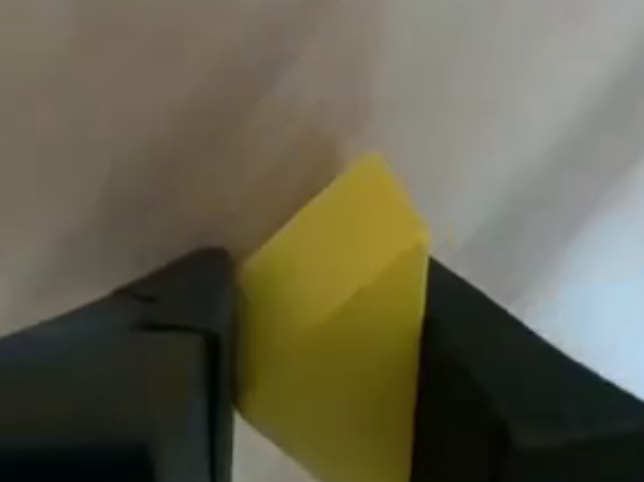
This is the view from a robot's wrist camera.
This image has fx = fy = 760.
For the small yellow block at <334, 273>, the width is 17 millimetres.
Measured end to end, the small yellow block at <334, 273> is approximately 37 millimetres.
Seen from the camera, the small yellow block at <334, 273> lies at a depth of 87 millimetres.
